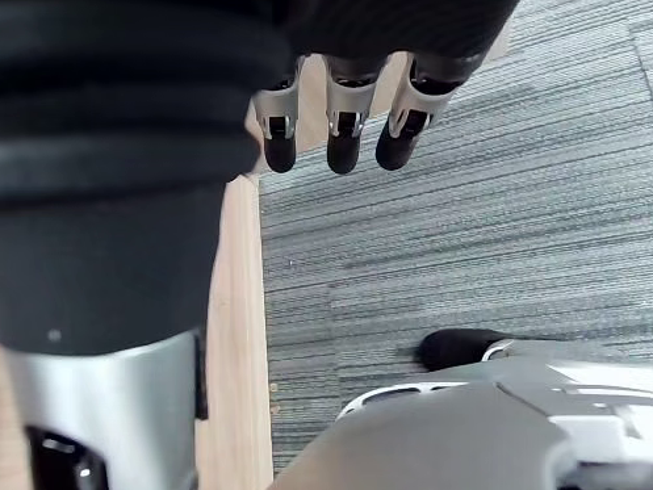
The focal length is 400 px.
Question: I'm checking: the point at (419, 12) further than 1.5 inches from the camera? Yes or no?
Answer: yes

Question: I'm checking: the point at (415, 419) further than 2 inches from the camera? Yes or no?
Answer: yes

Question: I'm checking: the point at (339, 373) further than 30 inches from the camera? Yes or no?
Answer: no

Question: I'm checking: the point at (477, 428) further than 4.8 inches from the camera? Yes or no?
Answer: no

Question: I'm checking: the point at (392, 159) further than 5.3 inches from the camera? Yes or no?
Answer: yes

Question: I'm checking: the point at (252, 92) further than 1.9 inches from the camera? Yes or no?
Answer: yes

